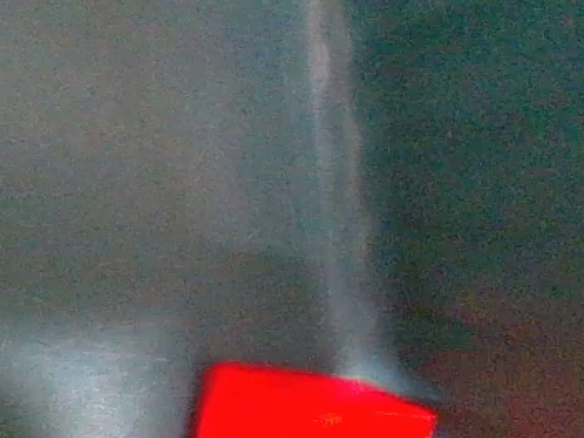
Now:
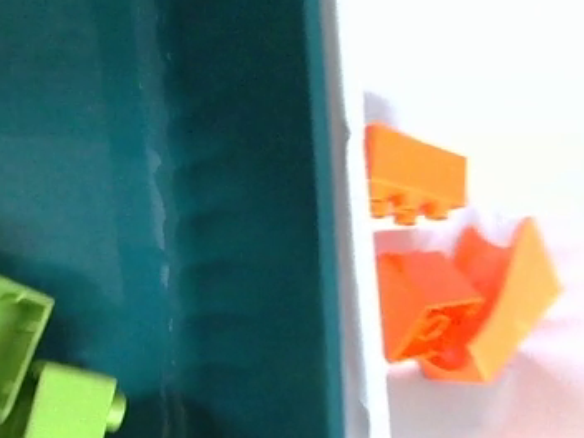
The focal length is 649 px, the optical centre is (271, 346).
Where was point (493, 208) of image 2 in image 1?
out of view
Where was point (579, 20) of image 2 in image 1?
out of view
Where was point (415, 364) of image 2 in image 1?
out of view
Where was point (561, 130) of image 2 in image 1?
out of view
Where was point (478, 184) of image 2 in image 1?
out of view
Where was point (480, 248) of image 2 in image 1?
out of view
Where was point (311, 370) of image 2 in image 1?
out of view
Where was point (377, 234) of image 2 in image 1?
out of view
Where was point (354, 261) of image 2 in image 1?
out of view
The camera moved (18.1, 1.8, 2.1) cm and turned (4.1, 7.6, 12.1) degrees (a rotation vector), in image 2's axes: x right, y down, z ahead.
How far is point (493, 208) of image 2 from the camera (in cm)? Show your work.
Same point in image 1: out of view, so can't triangulate
Estimated depth: about 30.2 cm
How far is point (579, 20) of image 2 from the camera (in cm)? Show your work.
Same point in image 1: out of view, so can't triangulate
Estimated depth: about 27.0 cm
